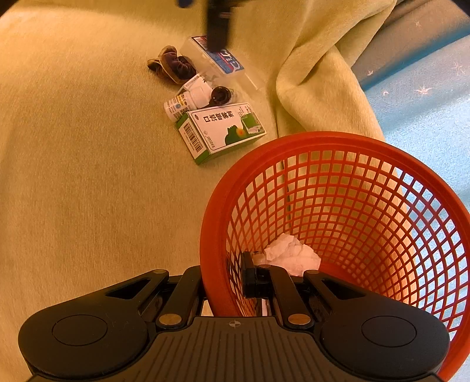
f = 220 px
Query: Does the camera see the surface at (159, 290) at a greater distance than the surface at (405, 315)? Return a boolean.
Result: True
Query: distance the surface at (327, 286) and the surface at (159, 290)
[meters] Round it. Answer in a sentence.
Result: Measured in 3D, the distance from the surface at (327, 286) to the surface at (159, 290) is 0.07 meters.
Query: What distance separates the surface at (394, 221) from the camera? [meters] Round it. Tell me briefly.
Result: The surface at (394, 221) is at a depth of 0.18 meters.
Query: Judging by depth only, is the surface at (337, 321) nearer to the viewer than the surface at (327, 286)? Return a boolean.
Result: True
Query: Check: the surface at (87, 316) nearer than 0.098 meters to camera? Return a boolean.
Result: True
Query: Say how far the surface at (359, 296) is from the surface at (337, 321). [meters] Round it. Answer in a sentence.
Result: A string stretched from the surface at (359, 296) to the surface at (337, 321) would measure 0.02 meters.
Query: Can you tell how far the surface at (359, 296) is from the camera? [meters] Round it. Answer in a sentence.
Result: Along the camera's viewing axis, the surface at (359, 296) is 0.07 meters out.
Query: How far do you reckon the surface at (394, 221) is from the surface at (87, 316)? [meters] Round it. Answer in a sentence.
Result: The surface at (394, 221) and the surface at (87, 316) are 0.24 meters apart.
